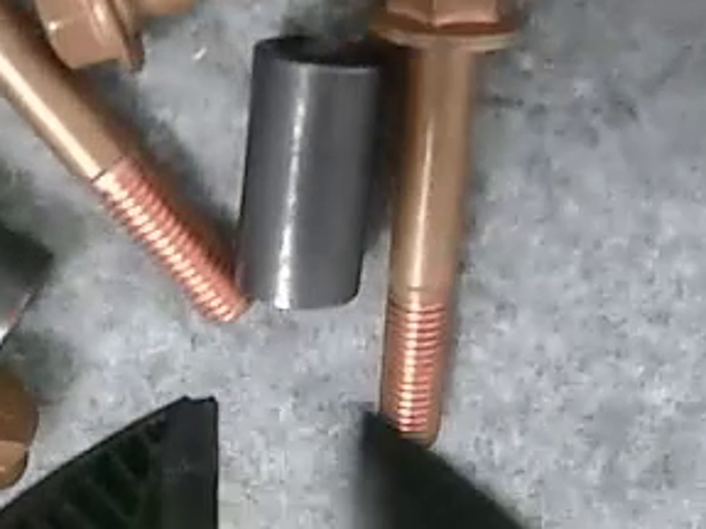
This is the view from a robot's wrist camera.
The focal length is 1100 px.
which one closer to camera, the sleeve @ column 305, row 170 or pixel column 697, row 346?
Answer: sleeve @ column 305, row 170
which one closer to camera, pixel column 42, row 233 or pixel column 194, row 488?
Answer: pixel column 194, row 488
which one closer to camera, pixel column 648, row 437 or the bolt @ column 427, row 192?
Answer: bolt @ column 427, row 192
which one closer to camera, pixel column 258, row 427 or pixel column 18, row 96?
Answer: pixel column 18, row 96
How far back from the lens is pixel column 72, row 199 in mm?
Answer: 161
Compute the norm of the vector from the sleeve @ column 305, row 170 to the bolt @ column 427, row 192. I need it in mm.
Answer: 18
